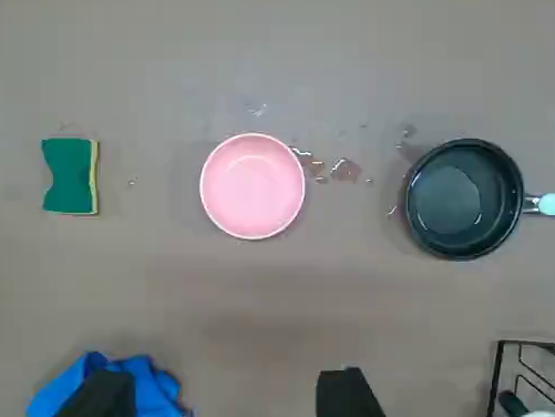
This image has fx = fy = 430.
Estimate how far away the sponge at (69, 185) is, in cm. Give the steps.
Real size ≈ 10.3 cm
Edge pixels: (69, 138), (69, 213)
Size in pixels = 213 - 138 = 75 px
Depth = focal length * real size / size in pixels = 430 * 10.3 / 75 = 59.1 cm
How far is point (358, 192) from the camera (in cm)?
60.0
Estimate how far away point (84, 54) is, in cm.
57.9
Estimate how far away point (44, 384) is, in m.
0.66
